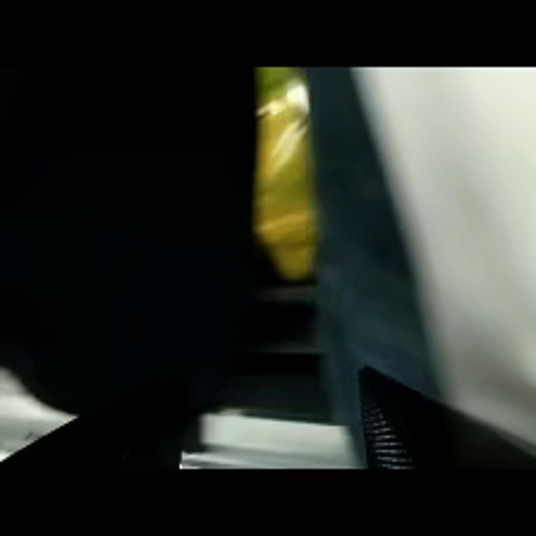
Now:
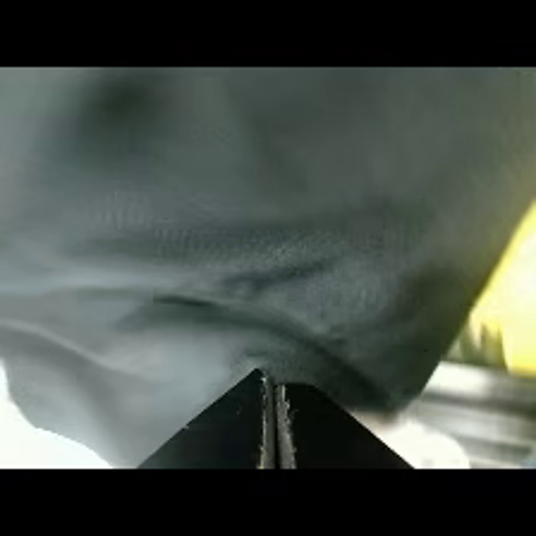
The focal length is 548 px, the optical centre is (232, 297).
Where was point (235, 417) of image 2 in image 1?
on the gripper
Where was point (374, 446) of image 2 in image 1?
on the gripper
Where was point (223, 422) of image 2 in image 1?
on the gripper
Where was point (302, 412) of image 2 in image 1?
on the gripper
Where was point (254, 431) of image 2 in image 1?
on the gripper
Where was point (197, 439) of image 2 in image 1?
on the gripper
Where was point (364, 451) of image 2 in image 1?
on the gripper
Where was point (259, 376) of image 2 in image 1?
on the gripper
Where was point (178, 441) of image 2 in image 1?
on the gripper
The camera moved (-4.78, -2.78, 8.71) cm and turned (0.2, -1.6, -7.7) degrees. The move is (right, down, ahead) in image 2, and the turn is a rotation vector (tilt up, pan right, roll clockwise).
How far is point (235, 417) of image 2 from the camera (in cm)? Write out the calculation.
Same point in image 1: it moves with the camera, so can't triangulate
Depth by eye ≈ 12.4 cm
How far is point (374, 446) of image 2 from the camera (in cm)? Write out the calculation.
Same point in image 1: it moves with the camera, so can't triangulate
Depth by eye ≈ 11.0 cm
